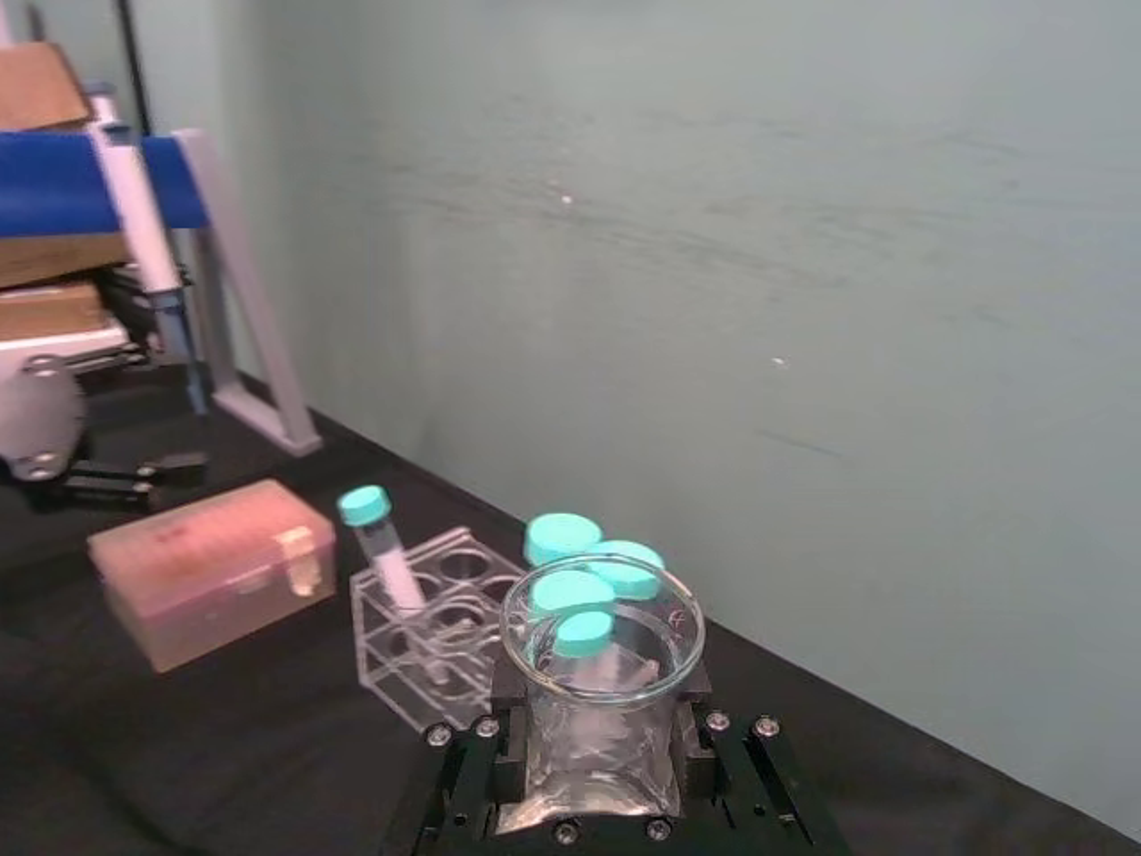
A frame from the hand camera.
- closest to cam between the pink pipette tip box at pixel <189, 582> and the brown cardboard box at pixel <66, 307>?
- the pink pipette tip box
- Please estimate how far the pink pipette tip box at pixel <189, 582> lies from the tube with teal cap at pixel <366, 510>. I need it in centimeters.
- 13.4 centimetres
